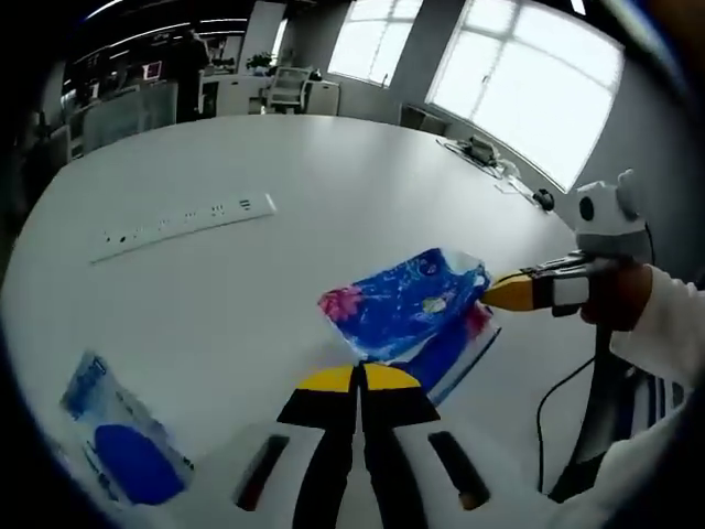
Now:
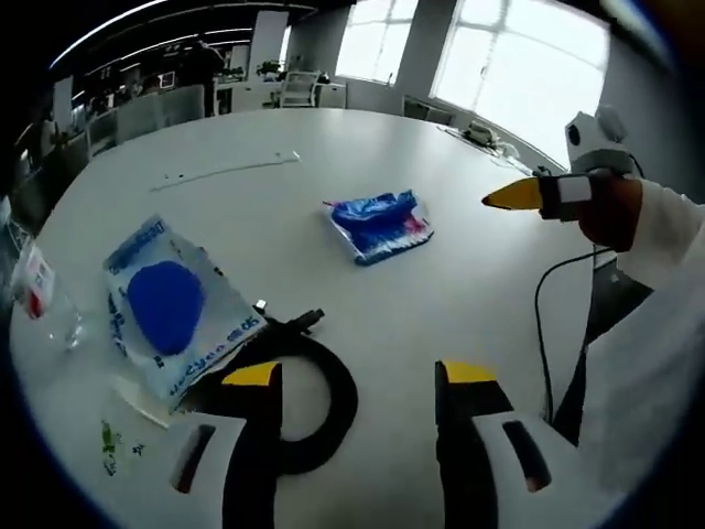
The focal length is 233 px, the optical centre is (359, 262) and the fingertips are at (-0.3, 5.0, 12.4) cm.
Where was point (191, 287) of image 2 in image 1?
[165, 470]
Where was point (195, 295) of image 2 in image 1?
[173, 482]
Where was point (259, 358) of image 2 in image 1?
out of view
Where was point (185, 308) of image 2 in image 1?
[165, 494]
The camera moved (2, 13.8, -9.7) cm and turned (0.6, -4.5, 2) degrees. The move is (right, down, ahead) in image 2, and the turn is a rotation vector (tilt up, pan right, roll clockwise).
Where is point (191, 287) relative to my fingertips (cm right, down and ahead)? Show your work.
Match in image 1: (165, 470)
Lens distortion: too large to triangulate
Estimated depth ≈ 17.2 cm
Right of the camera ≈ -15.4 cm
Down from the camera ≈ 2.3 cm
From the fingertips = (right, down, depth) - fingertips = (-15.4, 2.3, 17.2) - (-0.3, 5.0, 12.4) = (-15.1, -2.7, 4.8) cm
Between the fingers? no
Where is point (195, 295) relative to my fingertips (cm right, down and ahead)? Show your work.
Match in image 1: (173, 482)
Lens distortion: too large to triangulate
Estimated depth ≈ 16.8 cm
Right of the camera ≈ -14.5 cm
Down from the camera ≈ 3.0 cm
From the fingertips = (right, down, depth) - fingertips = (-14.5, 3.0, 16.8) - (-0.3, 5.0, 12.4) = (-14.2, -2.0, 4.4) cm
Between the fingers? no
